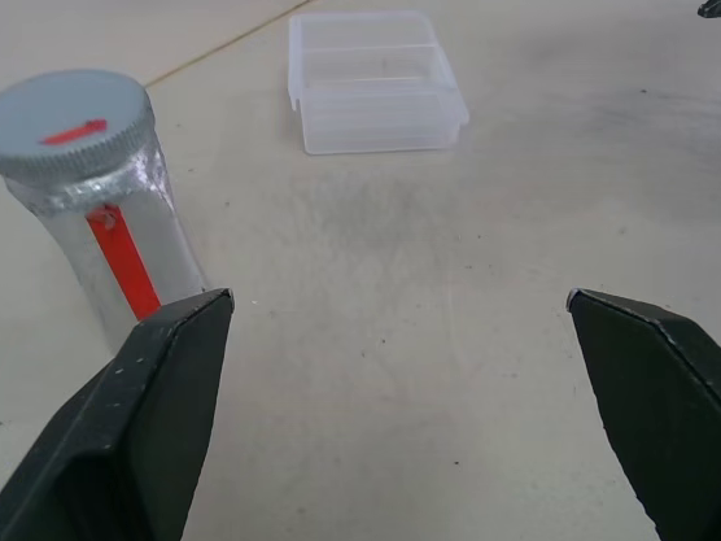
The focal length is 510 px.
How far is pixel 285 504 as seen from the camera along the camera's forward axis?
174 millimetres

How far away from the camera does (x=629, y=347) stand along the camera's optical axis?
0.082m

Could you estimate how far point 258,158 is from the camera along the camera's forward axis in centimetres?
29.7

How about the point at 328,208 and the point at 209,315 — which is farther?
the point at 328,208

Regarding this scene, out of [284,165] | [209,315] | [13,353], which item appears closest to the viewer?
[209,315]

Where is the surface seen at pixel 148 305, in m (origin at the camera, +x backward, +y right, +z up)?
(-0.189, -0.079, -0.013)

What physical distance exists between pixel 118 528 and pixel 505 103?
1.091ft

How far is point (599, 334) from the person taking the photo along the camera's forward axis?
0.092 metres

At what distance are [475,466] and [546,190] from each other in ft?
0.532

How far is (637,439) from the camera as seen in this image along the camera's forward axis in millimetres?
78

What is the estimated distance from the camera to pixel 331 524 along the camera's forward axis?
0.170 m

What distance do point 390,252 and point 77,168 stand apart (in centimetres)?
14.6

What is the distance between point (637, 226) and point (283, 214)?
0.597 feet

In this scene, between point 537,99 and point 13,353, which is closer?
point 13,353

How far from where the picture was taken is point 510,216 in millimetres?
268

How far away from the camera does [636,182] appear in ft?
0.935

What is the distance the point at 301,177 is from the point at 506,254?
0.119m

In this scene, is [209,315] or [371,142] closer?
[209,315]

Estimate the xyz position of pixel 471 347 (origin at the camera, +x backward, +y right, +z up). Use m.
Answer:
(-0.216, 0.047, -0.032)

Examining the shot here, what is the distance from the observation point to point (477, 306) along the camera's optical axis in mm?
229

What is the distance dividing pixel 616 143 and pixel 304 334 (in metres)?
0.224

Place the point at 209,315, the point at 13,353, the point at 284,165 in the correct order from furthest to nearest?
the point at 284,165 > the point at 13,353 > the point at 209,315

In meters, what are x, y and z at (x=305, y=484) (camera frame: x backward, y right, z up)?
(-0.179, -0.019, -0.075)
